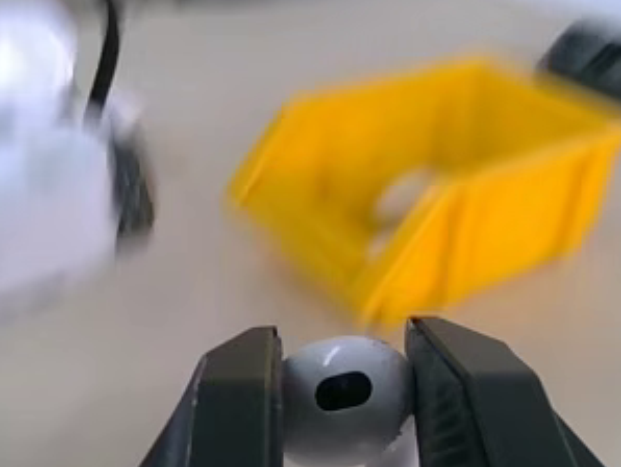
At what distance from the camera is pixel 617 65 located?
65.5cm

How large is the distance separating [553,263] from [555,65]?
27.6 centimetres

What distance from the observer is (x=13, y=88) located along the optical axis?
13.4cm

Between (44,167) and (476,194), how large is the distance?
0.825 ft

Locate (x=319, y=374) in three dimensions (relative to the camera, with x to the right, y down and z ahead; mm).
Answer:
(1, 16, 94)

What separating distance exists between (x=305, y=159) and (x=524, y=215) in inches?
4.46

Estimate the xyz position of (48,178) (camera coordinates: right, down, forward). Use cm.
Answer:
(-4.3, -0.9, 13.4)

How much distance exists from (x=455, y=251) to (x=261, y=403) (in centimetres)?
31.0

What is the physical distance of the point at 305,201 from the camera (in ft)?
1.434

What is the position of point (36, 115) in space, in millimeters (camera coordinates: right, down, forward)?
(-45, -19, 135)

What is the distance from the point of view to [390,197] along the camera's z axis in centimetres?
45.9

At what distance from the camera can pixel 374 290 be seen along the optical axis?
35.5 cm

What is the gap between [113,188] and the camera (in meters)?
0.147

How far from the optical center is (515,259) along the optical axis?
0.417 meters

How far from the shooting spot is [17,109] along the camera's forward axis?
0.439ft

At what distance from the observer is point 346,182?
450 mm
